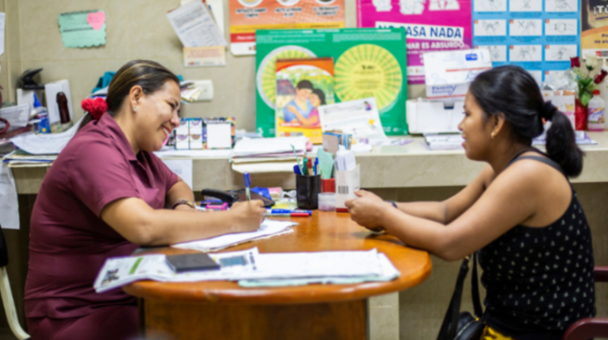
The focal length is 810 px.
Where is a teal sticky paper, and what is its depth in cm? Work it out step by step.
Position in the image: (82, 28)
Edge pixels: (59, 28), (105, 30)
Apparent size = √((105 - 59)² + (30 - 28)²) = 46 px
Actual size ≈ 16.5 cm
Distance = focal length · actual size / apparent size = 810 · 16.5 / 46 = 290.5 cm
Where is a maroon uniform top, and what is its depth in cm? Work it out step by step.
Position in the image: (81, 221)
Edge pixels: (46, 316), (121, 130)
Apparent size = √((121 - 46)² + (316 - 130)²) = 201 px
Actual size ≈ 45.8 cm
Distance = focal length · actual size / apparent size = 810 · 45.8 / 201 = 184.6 cm
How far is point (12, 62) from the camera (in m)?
2.871
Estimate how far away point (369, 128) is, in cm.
280.1
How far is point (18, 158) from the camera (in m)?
2.505
